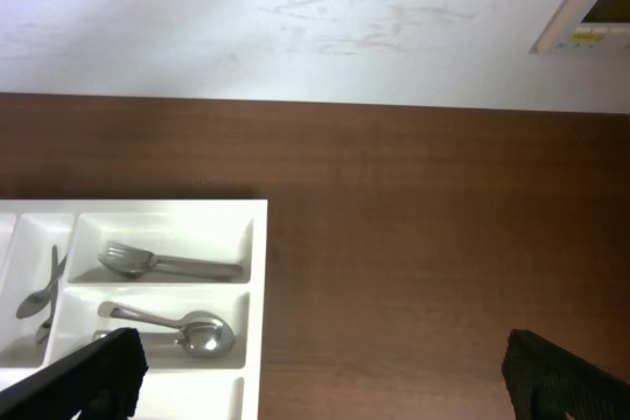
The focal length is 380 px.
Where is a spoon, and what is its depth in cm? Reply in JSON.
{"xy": [204, 338], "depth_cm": 49.7}
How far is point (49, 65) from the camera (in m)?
0.58
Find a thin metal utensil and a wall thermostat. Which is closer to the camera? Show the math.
Thin metal utensil: at (132, 261), depth ≈ 53.3 cm
Wall thermostat: at (596, 27), depth ≈ 46.5 cm
Depths: 46.5 < 53.3
Closer: wall thermostat
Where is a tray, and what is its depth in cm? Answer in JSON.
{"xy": [5, 231], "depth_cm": 55.3}
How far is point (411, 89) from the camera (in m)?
0.61
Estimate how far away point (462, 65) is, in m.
0.56
